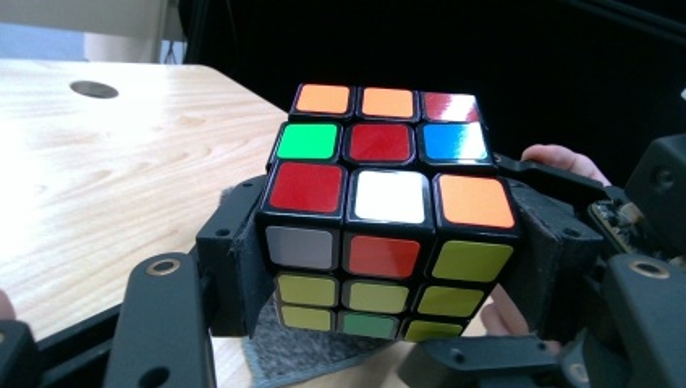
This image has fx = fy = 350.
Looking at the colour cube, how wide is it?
Roughly 60 mm.
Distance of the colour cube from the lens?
Roughly 80 mm.
